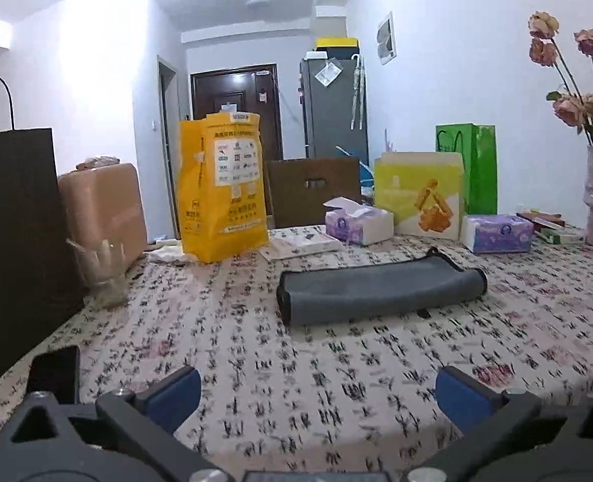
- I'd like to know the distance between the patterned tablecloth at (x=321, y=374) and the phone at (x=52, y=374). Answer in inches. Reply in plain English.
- I'd say 13 in.
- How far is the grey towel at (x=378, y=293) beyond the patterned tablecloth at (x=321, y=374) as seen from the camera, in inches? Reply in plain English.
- About 5 in.
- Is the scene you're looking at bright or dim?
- It's brightly lit, with the white wall at the upper left looking washed out.
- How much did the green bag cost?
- I can't tell its price from the photo.
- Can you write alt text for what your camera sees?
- A table with a patterned cloth holds a grey rolled item, bags, boxes and a phone, with a gripper in the foreground.
